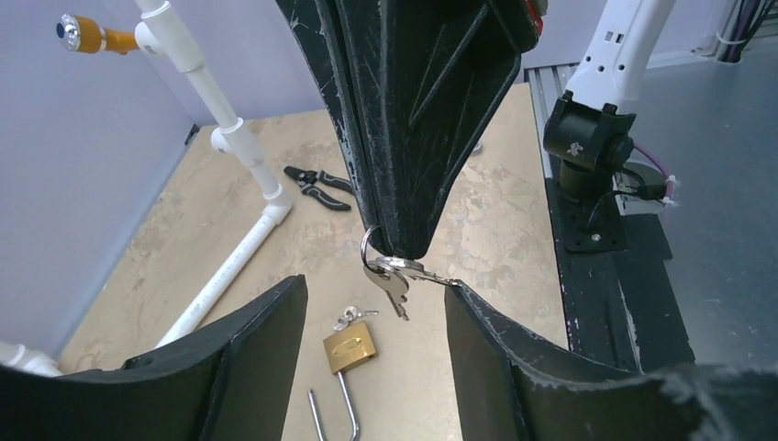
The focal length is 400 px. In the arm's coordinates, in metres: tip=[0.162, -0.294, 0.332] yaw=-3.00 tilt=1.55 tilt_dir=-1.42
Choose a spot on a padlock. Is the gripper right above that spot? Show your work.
Padlock: at (350, 346)
Going straight down, the gripper lands: below the image
Offset right in the image ≈ -0.123 m
Offset up in the image ≈ 0.115 m
Image right, in the arm's axes = (cos(yaw), sin(yaw)) = (cos(-3.00), sin(-3.00)) = (-0.990, -0.141)
Image up, in the arm's axes = (-sin(yaw), cos(yaw)) = (0.141, -0.990)
Move = offset right × image right + offset up × image up = -0.123 × (-0.990, -0.141) + 0.115 × (0.141, -0.990) = (0.138, -0.097) m
New position = tip + move = (0.162, -0.294) + (0.138, -0.097) = (0.300, -0.391) m
Distance to move = √(0.138² + (-0.097)²) = 0.169 m
Lined up (within 0.02 m)? 0.169 ≥ 0.02, so no
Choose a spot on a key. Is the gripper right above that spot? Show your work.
Key: at (382, 275)
Going straight down, the gripper lands: below the image
Offset right in the image ≈ 0.012 m
Offset up in the image ≈ -0.015 m, ignoring height (the point only appears above the landing spot because of the viewpoint)
Image right, in the arm's axes = (cos(yaw), sin(yaw)) = (cos(-3.00), sin(-3.00)) = (-0.990, -0.141)
Image up, in the arm's axes = (-sin(yaw), cos(yaw)) = (0.141, -0.990)
Move = offset right × image right + offset up × image up = 0.012 × (-0.990, -0.141) + (-0.015) × (0.141, -0.990) = (-0.014, 0.013) m
New position = tip + move = (0.162, -0.294) + (-0.014, 0.013) = (0.148, -0.281) m
Distance to move = √((-0.014)² + 0.013²) = 0.019 m
Lined up (within 0.02 m)? 0.019 < 0.02, so yes
